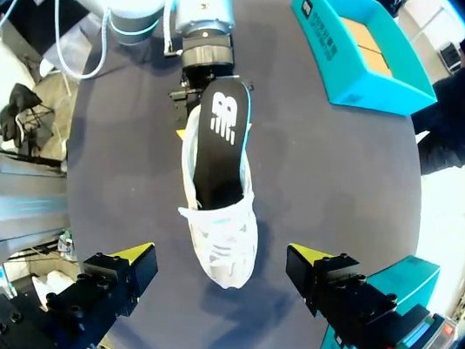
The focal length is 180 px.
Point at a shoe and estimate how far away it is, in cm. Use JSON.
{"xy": [224, 236], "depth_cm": 21.8}
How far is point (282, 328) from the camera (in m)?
0.303
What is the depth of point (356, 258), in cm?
29.9
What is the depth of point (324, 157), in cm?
31.5
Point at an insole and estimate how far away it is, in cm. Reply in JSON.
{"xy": [224, 100], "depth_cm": 18.7}
